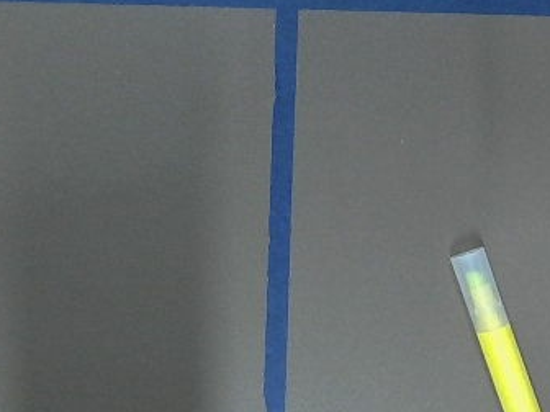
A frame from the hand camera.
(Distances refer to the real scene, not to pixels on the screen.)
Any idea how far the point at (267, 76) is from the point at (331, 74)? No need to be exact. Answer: Estimated: 3 centimetres.
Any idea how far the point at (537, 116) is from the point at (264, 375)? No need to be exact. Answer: Estimated: 17 centimetres.
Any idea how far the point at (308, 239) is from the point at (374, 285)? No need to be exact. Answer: Estimated: 4 centimetres.
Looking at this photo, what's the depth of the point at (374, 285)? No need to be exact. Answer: 34 centimetres or so.
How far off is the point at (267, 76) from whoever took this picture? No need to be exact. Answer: Close to 34 centimetres.
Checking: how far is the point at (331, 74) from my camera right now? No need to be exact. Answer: Roughly 34 centimetres.
